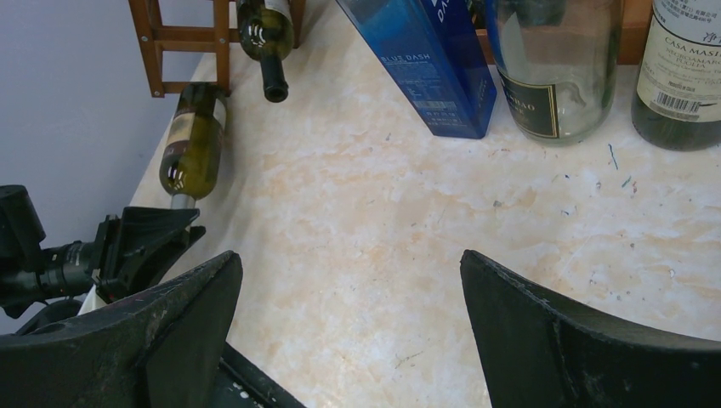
What is the current distance between the fingertips and the blue box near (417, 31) in inches? Just the number.
=> 7.0
distance left right from fingers to the green wine bottle near (191, 155) in inches? Just the number. Count right as positive.
=> -8.7
if the hand moves 28 in straight ahead, does it still fall short of the green wine bottle near (191, 155)
(Y/N)
=> N
